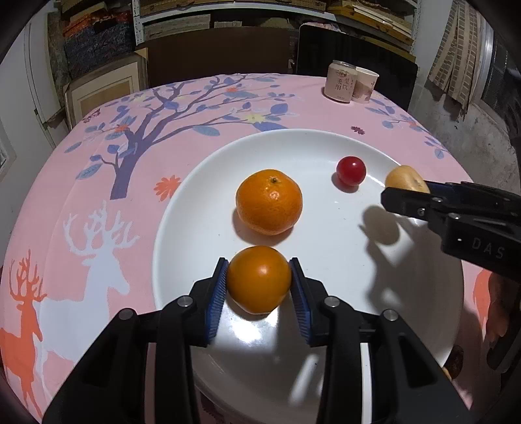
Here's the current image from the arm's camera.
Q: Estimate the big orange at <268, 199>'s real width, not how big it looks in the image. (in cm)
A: 4.5
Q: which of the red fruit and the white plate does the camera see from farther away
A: red fruit
